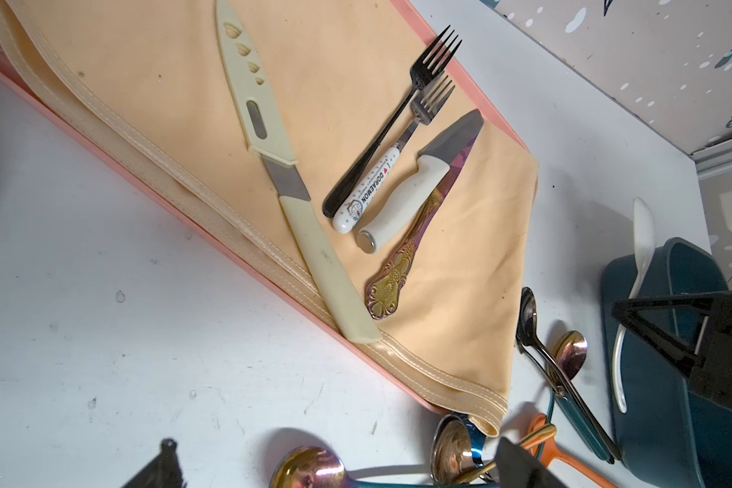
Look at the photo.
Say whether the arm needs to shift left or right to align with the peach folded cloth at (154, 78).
Left

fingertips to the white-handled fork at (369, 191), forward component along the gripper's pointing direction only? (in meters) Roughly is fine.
0.17 meters

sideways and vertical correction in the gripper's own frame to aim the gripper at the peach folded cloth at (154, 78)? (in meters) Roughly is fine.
Left by 0.11 meters, up by 0.09 meters

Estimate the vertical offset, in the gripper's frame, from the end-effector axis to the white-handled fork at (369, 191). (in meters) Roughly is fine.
Up by 0.03 meters

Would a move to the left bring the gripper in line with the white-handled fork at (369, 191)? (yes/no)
No

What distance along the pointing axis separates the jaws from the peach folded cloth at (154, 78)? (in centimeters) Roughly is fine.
16 centimeters

